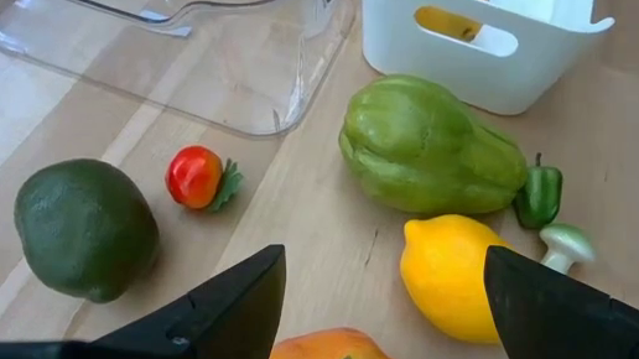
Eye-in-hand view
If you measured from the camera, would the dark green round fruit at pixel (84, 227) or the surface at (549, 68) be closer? dark green round fruit at pixel (84, 227)
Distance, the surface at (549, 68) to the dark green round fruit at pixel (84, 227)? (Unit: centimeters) 24.2
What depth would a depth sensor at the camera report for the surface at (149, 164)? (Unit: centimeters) 24.5
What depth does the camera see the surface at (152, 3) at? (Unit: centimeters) 30.6
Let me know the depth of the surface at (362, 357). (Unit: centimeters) 14.7
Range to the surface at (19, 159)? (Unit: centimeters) 24.6
